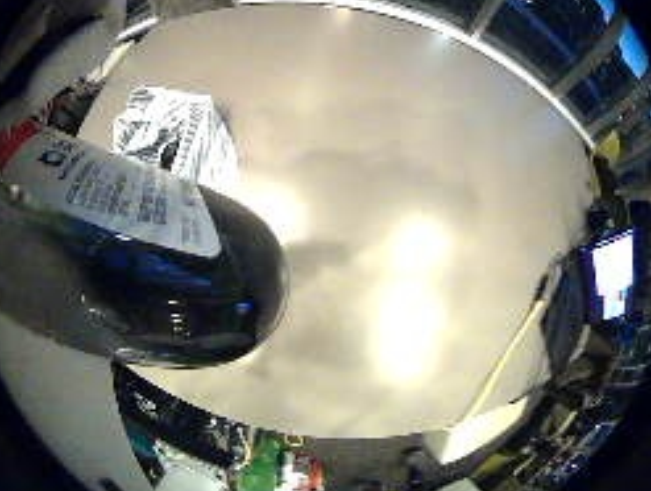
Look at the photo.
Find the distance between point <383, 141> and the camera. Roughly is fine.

0.28 m

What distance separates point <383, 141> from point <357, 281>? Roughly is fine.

0.22 m

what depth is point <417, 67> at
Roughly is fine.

0.30 m

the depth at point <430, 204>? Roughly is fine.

0.28 m

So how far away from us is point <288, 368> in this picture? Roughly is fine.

0.26 m

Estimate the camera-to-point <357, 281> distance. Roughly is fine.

0.27 m

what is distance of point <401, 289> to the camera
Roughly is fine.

0.27 m

